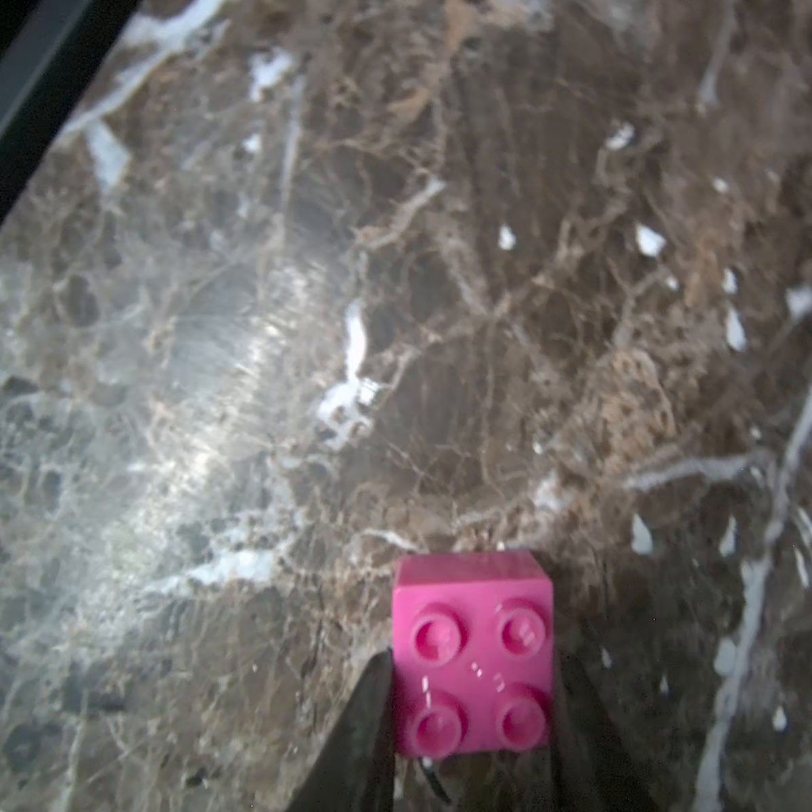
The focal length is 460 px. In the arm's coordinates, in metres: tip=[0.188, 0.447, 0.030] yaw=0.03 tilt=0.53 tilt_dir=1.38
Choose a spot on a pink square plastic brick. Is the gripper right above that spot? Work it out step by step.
Pink square plastic brick: pixel (474, 601)
Spot straight below the gripper: (468, 677)
Offset right in the picture ≈ 0.000 m
Offset up in the picture ≈ 0.017 m
Picture right, in the arm's axes = (cos(yaw), sin(yaw)) = (cos(0.03), sin(0.03)) = (1.000, 0.030)
Picture up, in the arm's axes = (-sin(yaw), cos(yaw)) = (-0.030, 1.000)
Move = offset right × picture right + offset up × picture up = 0.000 × (1.000, 0.030) + 0.017 × (-0.030, 1.000) = (-0.001, 0.017) m
Target = tip + move = (0.188, 0.447) + (-0.001, 0.017) = (0.187, 0.464) m
Distance to move = √((-0.001)² + 0.017²) = 0.017 m
Lined up (within 0.02 m)? 0.017 < 0.02, so yes
